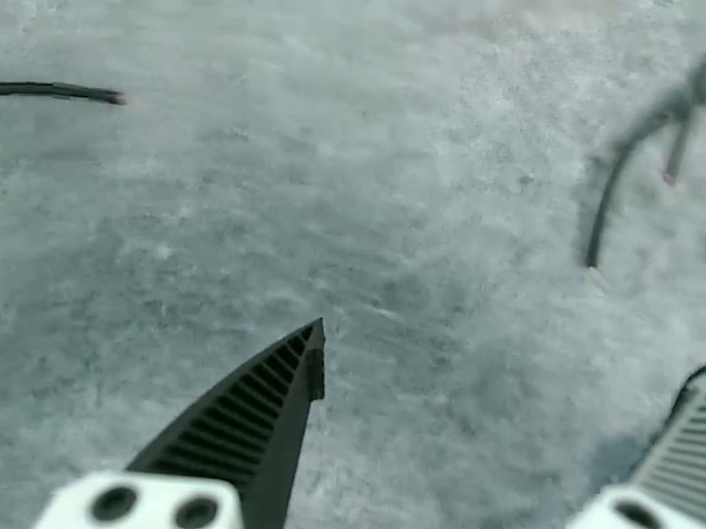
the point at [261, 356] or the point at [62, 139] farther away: the point at [62, 139]
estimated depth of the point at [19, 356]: 18.7 centimeters
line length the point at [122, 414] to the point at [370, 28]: 18.1 centimeters
